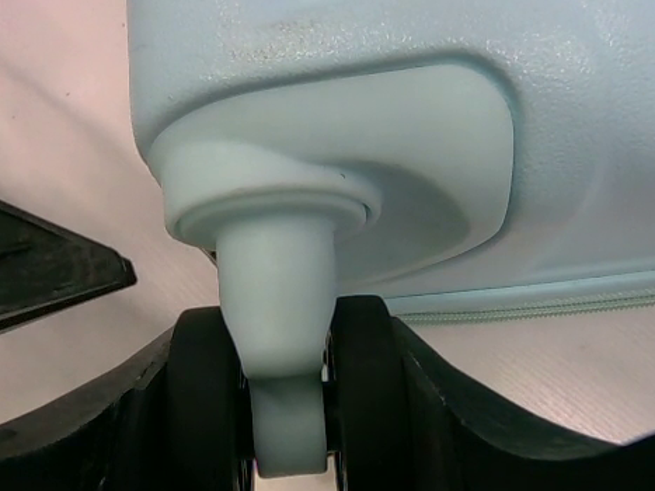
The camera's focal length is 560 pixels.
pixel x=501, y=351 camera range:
30.0 cm
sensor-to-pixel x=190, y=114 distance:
9.5 cm
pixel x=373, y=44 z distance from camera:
9.1 cm
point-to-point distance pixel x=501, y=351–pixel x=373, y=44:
24.3 cm
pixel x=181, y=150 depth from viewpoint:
9.7 cm
